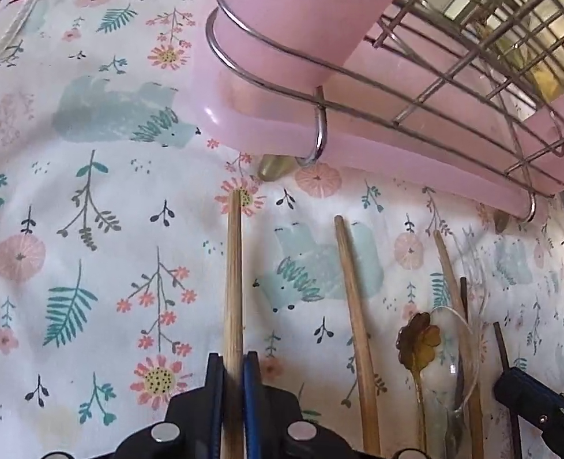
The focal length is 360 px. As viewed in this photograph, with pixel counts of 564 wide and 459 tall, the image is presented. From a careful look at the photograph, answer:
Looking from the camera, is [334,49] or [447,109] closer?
[334,49]

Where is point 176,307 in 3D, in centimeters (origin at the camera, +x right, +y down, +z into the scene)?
(-3.9, 2.8, 12.4)

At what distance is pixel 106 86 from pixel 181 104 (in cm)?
3.7

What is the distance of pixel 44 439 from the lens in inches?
3.36

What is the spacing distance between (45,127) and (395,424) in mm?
206

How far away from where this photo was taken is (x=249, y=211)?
0.154 metres

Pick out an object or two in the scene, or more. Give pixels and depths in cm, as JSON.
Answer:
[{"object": "floral cloth", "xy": [63, 170], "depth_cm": 12.5}, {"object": "light wooden chopstick", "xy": [233, 274], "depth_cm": 13.1}, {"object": "pink drip tray", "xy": [438, 141], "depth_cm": 16.6}]

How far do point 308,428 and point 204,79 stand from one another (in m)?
0.131

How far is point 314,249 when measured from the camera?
0.514 ft

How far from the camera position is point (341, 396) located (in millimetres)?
139

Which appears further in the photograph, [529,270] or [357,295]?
[529,270]

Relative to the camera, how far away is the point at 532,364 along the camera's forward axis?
0.661ft

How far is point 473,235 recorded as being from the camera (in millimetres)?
208

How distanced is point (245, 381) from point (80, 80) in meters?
0.147

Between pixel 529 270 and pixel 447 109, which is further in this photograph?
pixel 529 270

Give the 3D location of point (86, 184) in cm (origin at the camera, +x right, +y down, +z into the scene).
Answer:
(-7.8, -2.0, 12.8)

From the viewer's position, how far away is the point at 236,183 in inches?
6.20

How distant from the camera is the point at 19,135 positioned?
11.7cm
